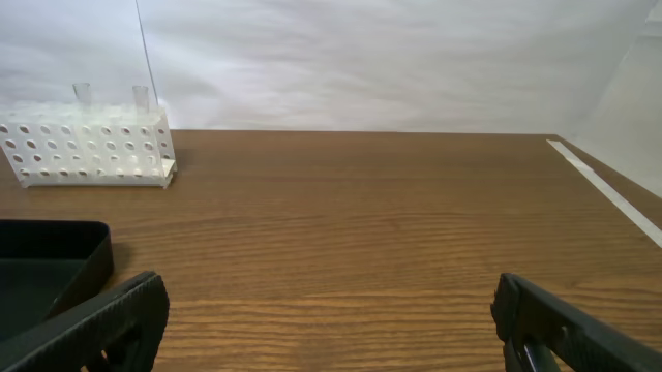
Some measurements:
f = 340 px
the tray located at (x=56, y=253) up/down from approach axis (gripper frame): down by 5.2 inches
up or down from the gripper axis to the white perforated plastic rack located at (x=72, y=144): down
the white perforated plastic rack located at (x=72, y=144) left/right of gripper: left
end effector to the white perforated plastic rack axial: 12.1 inches
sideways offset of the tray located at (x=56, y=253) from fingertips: left by 10.4 inches
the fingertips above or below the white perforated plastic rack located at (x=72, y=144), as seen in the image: below
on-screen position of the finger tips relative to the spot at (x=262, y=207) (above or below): below
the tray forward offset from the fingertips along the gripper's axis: 6.9 inches
